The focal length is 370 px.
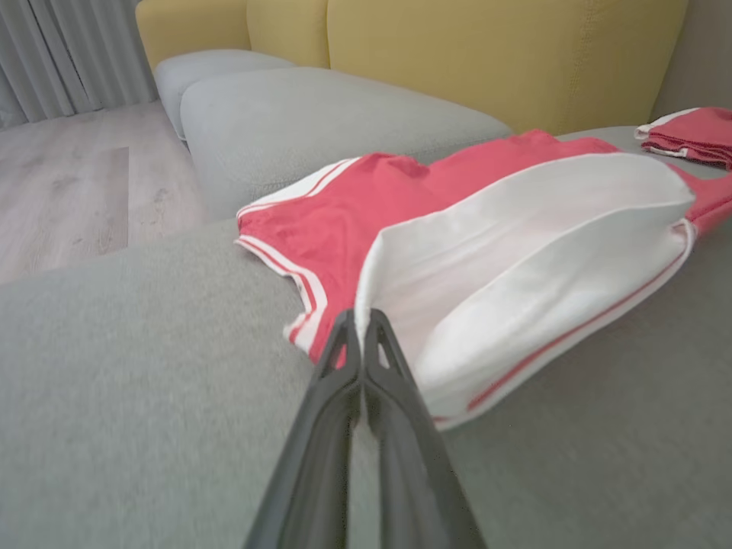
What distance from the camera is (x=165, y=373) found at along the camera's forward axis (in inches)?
7.61

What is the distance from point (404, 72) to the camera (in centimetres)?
107.6

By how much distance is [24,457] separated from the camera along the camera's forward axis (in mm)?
158

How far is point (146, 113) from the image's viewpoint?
2.565 meters

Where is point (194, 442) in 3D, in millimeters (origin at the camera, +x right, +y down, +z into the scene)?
(-77, 76, 161)

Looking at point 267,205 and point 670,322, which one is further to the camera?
point 267,205

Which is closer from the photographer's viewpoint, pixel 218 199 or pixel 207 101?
pixel 218 199

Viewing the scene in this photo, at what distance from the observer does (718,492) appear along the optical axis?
0.142m

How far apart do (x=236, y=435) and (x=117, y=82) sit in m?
3.597

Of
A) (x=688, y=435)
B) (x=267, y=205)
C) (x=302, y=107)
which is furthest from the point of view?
(x=302, y=107)

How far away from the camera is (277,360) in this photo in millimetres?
197

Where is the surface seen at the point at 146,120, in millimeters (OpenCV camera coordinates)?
(-1433, -1012, 2410)

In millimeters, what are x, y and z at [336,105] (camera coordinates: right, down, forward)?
(-59, -339, 756)

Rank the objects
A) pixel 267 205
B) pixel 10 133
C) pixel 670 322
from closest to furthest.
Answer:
pixel 670 322 → pixel 267 205 → pixel 10 133

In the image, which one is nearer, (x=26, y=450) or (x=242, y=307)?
(x=26, y=450)

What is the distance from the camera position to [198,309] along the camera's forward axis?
23.5 cm

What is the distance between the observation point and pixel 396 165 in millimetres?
378

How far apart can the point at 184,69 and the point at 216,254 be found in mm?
1789

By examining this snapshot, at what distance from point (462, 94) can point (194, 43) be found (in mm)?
2099

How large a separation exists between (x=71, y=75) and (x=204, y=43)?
1262 mm

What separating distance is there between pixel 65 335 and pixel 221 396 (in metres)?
0.130

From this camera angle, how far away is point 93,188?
146.8 centimetres

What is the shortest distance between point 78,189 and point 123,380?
170.4 cm
